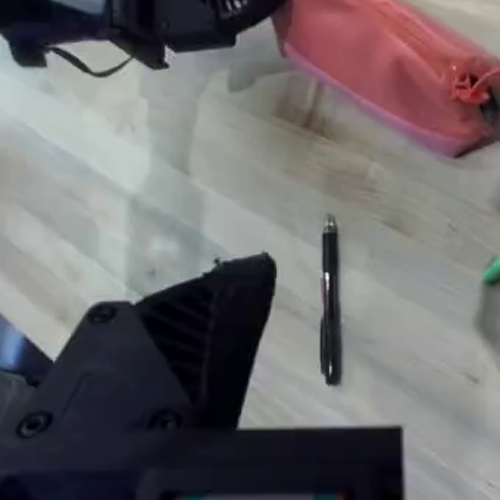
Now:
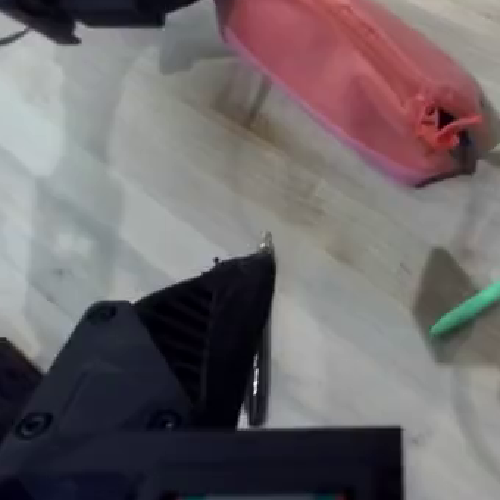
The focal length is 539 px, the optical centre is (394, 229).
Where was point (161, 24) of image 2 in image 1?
[233, 43]
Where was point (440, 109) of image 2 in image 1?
[470, 75]
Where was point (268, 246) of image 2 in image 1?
[332, 225]
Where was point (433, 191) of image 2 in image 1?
[471, 159]
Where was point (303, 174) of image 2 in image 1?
[357, 160]
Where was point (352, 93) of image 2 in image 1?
[394, 75]
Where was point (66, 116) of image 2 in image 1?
[152, 140]
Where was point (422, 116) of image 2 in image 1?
[456, 83]
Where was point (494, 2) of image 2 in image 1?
out of view
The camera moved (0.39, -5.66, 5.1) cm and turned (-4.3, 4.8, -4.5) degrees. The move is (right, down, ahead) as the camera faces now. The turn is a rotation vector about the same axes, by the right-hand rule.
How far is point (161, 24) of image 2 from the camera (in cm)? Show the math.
Same point in image 1: (233, 43)
Lens distortion: small
With the camera's turn undone = (233, 43) rotated by (4.3, -4.8, 4.5) degrees = (194, -25)
Disparity in y = -25 - 24 = -49 px
Pixels from centre = -25 - 229 = -254 px
Depth = (focal length · move down - pixels from centre · move ahead) / disparity = (539 · (-5.66) - (-254) · 5.1) / (-49) = (-3050.74 - (-1295.4)) / (-49) = -1755.34 / (-49) = 35.8 cm
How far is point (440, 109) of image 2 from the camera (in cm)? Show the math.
Same point in image 1: (470, 75)
Lens distortion: small
With the camera's turn undone = (470, 75) rotated by (4.3, -4.8, 4.5) degrees = (439, 37)
Disparity in y = 37 - 109 = -72 px
Pixels from centre = 37 - 229 = -192 px
Depth = (focal length · move down - pixels from centre · move ahead) / disparity = (539 · (-5.66) - (-192) · 5.1) / (-72) = (-3050.74 - (-979.2)) / (-72) = -2071.54 / (-72) = 28.8 cm
